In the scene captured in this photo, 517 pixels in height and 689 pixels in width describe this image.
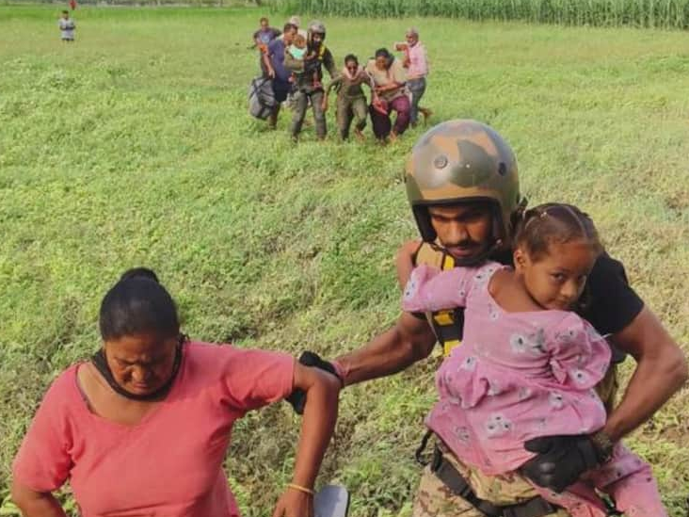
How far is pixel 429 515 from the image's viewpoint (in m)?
2.43

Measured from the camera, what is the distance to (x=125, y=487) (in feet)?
7.59

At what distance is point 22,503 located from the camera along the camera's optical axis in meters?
2.36

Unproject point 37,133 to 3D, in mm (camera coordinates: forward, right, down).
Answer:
(11355, -3744, -1525)

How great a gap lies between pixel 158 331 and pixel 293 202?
19.2 feet

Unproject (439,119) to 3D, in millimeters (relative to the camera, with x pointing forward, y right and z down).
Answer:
(12184, 1237, -1822)

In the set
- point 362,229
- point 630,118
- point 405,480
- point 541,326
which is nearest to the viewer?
point 541,326

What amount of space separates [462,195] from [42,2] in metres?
51.1

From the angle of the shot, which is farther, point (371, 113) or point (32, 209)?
point (371, 113)

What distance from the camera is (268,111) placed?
11539 mm

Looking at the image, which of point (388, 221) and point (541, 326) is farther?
point (388, 221)

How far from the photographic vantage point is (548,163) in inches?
340

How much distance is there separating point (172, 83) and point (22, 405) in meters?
11.5

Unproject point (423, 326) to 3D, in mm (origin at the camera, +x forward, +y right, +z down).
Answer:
(2544, 215, 185)

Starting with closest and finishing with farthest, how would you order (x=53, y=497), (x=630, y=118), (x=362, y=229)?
(x=53, y=497) < (x=362, y=229) < (x=630, y=118)

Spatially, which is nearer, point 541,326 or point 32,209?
point 541,326

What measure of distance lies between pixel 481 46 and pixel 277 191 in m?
15.1

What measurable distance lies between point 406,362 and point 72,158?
8.38 metres

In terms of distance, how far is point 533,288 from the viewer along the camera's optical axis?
6.78 feet

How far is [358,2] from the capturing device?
112ft

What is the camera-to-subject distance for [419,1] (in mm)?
32716

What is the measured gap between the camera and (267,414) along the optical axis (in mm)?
4713

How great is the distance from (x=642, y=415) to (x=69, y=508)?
296cm
